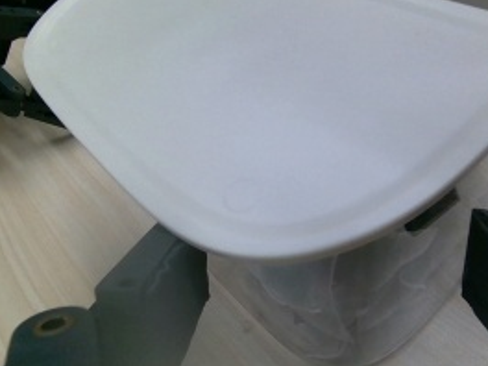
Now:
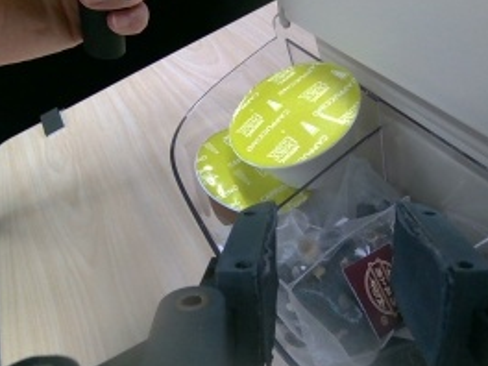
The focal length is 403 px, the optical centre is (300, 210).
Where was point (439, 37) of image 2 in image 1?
out of view
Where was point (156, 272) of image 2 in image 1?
[56, 237]
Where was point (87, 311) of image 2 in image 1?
out of view
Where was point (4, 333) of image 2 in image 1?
out of view
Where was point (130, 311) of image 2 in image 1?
[27, 282]
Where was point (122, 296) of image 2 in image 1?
[16, 268]
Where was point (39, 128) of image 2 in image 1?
out of view
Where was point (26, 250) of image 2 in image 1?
out of view
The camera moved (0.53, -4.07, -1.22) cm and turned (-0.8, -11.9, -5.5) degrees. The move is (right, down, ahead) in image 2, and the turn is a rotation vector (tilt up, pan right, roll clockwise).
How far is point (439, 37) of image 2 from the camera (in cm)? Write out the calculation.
Match in image 1: out of view, so can't triangulate
Estimated depth ≈ 10.8 cm
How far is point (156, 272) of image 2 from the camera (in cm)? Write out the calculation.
Match in image 1: (56, 237)
Lens distortion: small
With the camera's turn undone = (56, 237) rotated by (0.8, 11.9, 5.5) degrees = (158, 212)
Parallax in y = 212 − 272 = -60 px
Pixels from centre = 212 − 210 = 2 px
Depth = (focal length × move down − pixels from centre × move ahead) / parallax = (403 × (-4.07) − 2 × (-1.22)) / (-60) = (-1640.21 − (-2.44)) / (-60) = -1637.77 / (-60) = 27.3 cm
